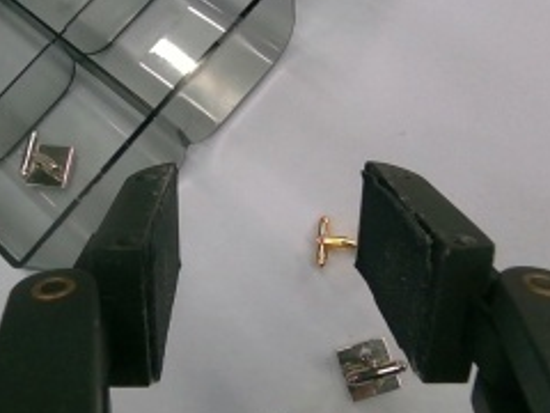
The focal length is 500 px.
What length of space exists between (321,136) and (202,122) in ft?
0.143

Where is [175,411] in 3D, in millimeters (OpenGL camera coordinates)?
(-33, -67, -163)

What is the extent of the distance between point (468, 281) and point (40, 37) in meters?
0.197

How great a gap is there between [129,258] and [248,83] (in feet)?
0.411

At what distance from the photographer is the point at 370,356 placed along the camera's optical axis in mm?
161

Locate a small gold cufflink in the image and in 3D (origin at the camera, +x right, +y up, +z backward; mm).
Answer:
(331, 242), at (18, -12, -169)

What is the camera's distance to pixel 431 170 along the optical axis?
0.576 feet

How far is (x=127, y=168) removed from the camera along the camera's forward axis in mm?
146

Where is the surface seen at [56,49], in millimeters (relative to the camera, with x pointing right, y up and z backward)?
(-80, 57, -175)

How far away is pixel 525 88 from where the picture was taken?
180 millimetres

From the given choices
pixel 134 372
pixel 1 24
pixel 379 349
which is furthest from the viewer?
pixel 1 24

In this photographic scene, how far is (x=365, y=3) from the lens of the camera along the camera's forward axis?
0.194 meters

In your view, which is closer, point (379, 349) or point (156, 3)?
point (379, 349)

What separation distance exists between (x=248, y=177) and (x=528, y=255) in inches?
3.77

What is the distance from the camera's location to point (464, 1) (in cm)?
19.1

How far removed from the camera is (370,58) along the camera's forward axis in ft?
0.617

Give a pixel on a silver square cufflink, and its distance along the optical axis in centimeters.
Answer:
(367, 368), 16.0 centimeters

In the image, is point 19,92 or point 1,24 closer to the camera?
point 19,92

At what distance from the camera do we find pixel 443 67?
18.5cm
